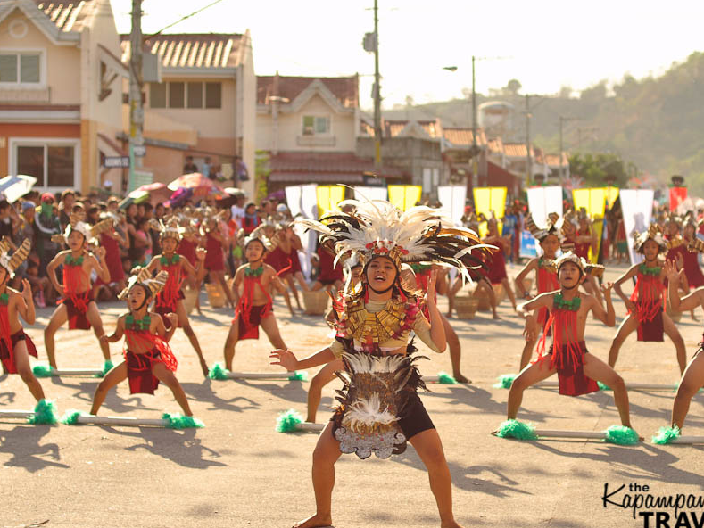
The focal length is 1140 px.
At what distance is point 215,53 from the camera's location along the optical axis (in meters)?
44.8

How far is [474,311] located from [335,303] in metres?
12.1

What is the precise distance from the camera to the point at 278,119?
54.9m

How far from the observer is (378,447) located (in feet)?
20.0

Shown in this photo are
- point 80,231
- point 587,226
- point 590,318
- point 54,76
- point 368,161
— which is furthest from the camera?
point 368,161

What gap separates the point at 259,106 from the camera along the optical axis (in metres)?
54.9

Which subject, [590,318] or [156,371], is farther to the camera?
[590,318]

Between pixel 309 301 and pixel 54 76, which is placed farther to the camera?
pixel 54 76

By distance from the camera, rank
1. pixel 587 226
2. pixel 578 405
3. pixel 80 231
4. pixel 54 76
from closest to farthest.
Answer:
1. pixel 578 405
2. pixel 80 231
3. pixel 587 226
4. pixel 54 76

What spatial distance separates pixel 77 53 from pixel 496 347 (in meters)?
21.4

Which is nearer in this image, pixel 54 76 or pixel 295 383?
pixel 295 383

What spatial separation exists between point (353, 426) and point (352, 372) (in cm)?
32

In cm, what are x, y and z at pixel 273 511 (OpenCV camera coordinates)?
(-45, 143, 660)

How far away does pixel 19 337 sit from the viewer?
31.8 feet

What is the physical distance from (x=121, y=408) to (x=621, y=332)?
494cm

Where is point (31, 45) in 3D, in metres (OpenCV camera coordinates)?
(-9.08, -6.18, 32.29)

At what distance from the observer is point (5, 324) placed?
965 cm

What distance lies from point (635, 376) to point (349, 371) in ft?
21.8

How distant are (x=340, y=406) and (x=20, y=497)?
212 centimetres

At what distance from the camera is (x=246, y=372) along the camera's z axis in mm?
12125

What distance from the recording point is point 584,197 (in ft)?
94.5

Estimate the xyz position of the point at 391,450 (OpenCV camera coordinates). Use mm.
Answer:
(211, 1003, 6100)

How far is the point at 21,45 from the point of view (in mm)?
32267
